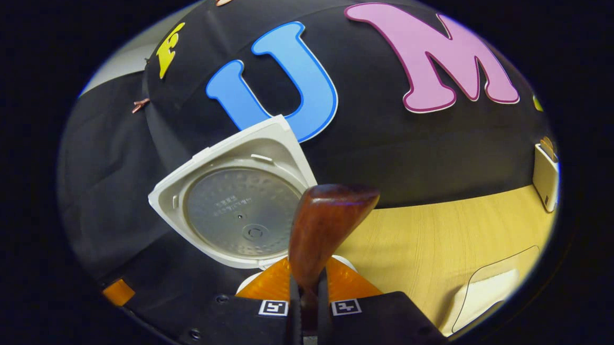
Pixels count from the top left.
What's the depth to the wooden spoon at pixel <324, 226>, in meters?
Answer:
0.075m.
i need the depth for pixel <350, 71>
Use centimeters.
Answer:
25.6cm.
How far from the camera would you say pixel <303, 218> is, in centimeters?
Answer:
7.7cm.
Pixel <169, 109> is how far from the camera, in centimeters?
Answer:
39.5cm.
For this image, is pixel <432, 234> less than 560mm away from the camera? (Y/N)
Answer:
Y.
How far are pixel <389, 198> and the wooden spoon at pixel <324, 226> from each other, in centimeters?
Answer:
47.9cm.
